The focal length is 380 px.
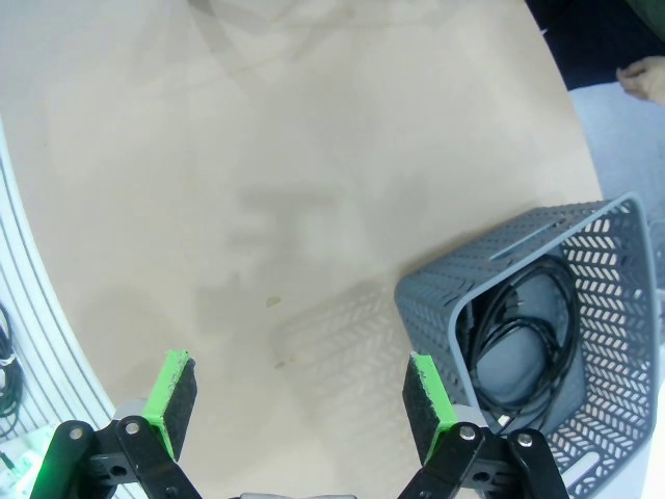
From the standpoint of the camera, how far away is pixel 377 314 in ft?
1.116

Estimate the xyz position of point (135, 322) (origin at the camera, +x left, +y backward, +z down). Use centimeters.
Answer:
(17.5, -30.2, 5.8)

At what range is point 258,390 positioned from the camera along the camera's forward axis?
1.072 ft

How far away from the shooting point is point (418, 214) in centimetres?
33.9

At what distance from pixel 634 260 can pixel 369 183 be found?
264 mm

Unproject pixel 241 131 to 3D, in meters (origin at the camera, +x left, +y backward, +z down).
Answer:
(0.078, -0.304, -0.107)

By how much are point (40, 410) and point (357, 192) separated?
394mm

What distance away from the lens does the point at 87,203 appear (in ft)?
0.933

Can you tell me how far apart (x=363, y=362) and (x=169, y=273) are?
191 millimetres

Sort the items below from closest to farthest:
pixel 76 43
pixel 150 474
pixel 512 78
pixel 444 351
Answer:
pixel 150 474
pixel 444 351
pixel 76 43
pixel 512 78

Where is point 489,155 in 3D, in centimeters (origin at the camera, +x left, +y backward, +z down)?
(-15.8, -34.7, -10.2)

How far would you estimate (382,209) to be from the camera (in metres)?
0.332

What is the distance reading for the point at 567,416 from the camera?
0.399 metres

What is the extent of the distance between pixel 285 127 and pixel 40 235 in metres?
0.252

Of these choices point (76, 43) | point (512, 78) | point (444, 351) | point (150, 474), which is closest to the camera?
point (150, 474)

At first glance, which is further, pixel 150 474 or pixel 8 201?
pixel 8 201

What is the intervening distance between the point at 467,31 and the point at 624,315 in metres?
0.339

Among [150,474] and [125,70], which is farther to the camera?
[125,70]

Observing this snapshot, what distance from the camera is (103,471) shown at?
7.5 centimetres

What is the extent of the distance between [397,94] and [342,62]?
59mm

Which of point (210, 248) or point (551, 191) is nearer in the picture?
point (210, 248)

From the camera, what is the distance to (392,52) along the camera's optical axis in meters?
0.321

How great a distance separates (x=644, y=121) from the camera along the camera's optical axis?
57.32 inches
